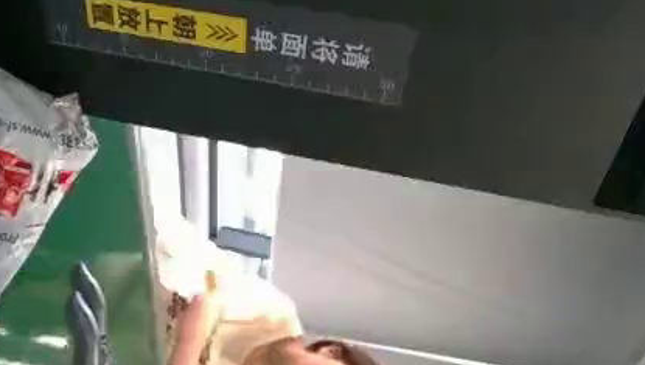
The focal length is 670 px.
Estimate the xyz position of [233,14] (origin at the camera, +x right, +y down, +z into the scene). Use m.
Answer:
(-0.044, -0.084, 0.326)

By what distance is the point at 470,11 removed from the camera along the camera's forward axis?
311 mm

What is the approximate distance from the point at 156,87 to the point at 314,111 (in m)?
0.089

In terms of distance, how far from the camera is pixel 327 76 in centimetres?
34.2

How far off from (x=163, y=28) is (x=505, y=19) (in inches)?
6.51

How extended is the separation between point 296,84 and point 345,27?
0.139ft

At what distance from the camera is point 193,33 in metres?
0.336

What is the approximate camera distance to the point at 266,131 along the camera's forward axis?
0.368 metres

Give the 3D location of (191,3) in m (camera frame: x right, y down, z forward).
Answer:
(-0.066, -0.090, 0.325)

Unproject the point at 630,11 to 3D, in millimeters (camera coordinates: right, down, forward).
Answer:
(128, -73, 301)

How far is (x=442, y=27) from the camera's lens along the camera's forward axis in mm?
317

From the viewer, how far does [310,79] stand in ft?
1.130

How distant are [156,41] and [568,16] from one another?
0.196 m

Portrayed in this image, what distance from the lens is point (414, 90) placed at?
0.341 meters

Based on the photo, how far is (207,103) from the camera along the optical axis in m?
0.363

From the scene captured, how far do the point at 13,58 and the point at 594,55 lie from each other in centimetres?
30.5

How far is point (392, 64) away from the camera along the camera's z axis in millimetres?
333

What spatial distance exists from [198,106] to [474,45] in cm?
14.6
